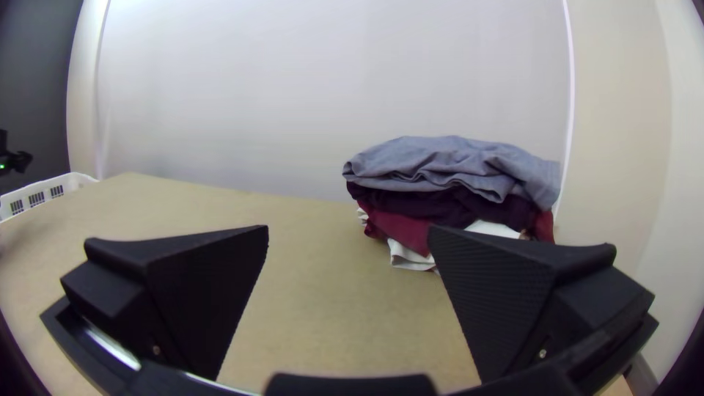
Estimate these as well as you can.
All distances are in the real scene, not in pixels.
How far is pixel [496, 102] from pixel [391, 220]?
44.5 cm

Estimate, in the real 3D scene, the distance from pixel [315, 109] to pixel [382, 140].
18.1 cm

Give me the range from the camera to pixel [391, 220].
34.3 cm

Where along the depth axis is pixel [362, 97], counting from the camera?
58.9 cm

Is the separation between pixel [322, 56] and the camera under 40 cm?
no

